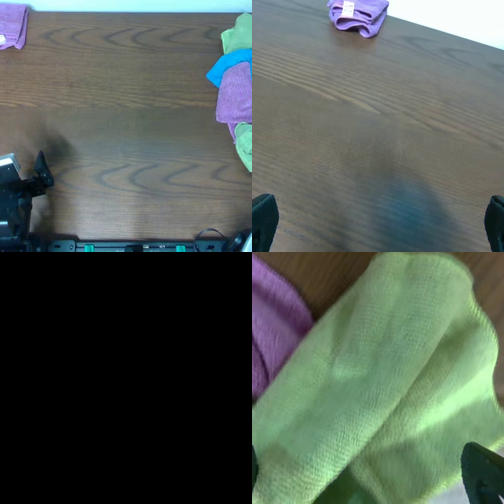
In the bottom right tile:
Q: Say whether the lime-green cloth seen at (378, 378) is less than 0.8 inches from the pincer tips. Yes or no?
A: No.
